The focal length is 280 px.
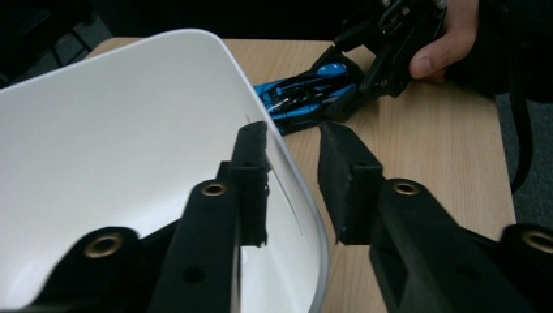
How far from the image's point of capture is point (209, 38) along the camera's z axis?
0.667ft

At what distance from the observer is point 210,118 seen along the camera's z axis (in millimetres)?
240

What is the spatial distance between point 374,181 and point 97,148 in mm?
235

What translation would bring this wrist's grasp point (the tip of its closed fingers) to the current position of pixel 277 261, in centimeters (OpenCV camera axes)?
(-0.4, 8.8, 11.8)

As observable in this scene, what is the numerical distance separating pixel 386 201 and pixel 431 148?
0.760 ft

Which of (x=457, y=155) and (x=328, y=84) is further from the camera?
(x=328, y=84)

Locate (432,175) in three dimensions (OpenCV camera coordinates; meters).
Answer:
(0.140, 0.017, 0.254)

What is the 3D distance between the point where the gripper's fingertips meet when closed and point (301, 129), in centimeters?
20.1

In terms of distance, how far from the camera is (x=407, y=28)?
0.774 feet

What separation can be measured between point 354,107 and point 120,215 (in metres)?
0.243

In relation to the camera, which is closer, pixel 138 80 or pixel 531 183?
pixel 138 80

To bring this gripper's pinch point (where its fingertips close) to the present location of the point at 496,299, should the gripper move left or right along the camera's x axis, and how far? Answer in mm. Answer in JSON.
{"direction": "right", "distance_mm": 33}

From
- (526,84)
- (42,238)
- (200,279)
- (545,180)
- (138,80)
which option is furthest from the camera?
(545,180)

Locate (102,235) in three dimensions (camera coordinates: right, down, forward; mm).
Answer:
(-40, 18, 64)

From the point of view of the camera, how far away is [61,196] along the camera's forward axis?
23.9 centimetres

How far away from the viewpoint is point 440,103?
0.302 metres

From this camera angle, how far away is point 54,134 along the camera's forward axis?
8.52 inches

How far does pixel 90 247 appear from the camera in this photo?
0.202 feet

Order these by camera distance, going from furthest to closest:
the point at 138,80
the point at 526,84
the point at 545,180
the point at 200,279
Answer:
1. the point at 545,180
2. the point at 526,84
3. the point at 138,80
4. the point at 200,279

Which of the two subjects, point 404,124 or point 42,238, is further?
point 404,124

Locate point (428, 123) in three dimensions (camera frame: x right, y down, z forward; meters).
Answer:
(0.156, -0.034, 0.289)

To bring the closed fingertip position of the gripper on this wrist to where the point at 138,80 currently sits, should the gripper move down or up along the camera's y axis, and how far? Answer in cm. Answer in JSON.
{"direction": "up", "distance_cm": 5.5}

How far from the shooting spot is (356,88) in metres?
0.271

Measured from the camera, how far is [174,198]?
266 mm

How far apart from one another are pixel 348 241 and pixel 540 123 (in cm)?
126.8

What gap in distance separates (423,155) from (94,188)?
301 millimetres

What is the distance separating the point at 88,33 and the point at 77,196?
1901 mm
